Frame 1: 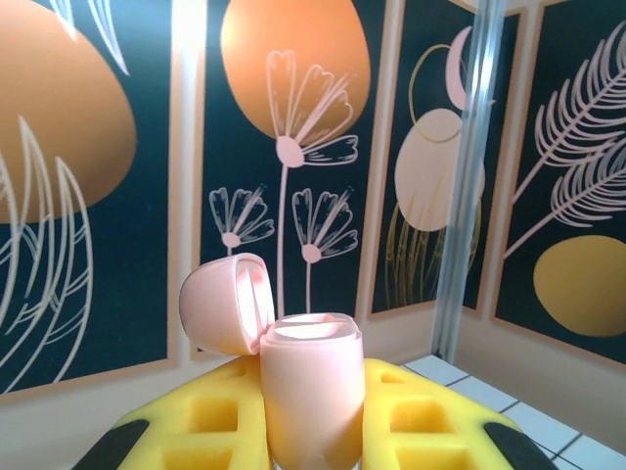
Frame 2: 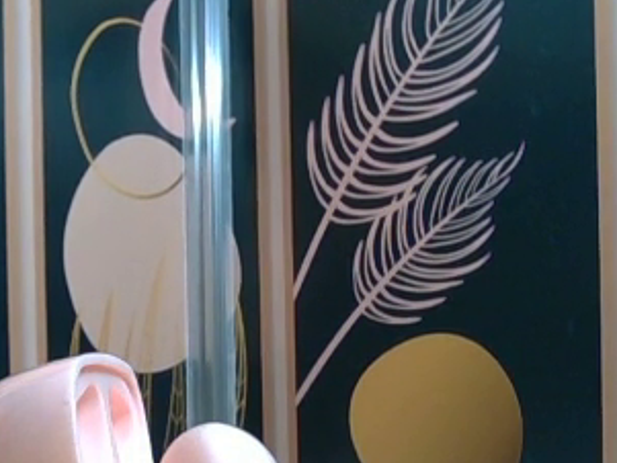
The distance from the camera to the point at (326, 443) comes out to 85.0 cm.
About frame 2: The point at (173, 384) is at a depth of 87.4 cm.
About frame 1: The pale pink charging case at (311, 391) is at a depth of 6.6 cm.
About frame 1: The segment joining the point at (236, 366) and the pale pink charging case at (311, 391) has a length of 2.3 cm.
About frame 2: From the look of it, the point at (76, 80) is 77.7 cm from the camera.
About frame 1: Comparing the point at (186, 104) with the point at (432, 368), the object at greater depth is the point at (432, 368).
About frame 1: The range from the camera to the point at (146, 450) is 5.6 cm.
